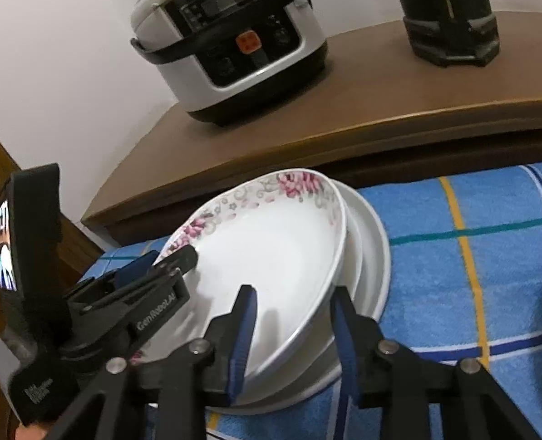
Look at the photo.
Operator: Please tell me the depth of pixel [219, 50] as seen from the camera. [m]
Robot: Roughly 0.239 metres
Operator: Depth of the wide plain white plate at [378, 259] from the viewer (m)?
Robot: Roughly 0.163 metres
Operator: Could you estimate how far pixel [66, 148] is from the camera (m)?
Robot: Roughly 0.394 metres
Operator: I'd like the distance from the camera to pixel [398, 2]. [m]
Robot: Roughly 0.371 metres
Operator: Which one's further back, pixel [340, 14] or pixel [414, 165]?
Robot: Pixel [340, 14]
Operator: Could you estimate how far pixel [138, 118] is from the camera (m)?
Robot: Roughly 0.557 metres
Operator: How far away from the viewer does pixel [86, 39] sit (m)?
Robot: Roughly 0.410 metres
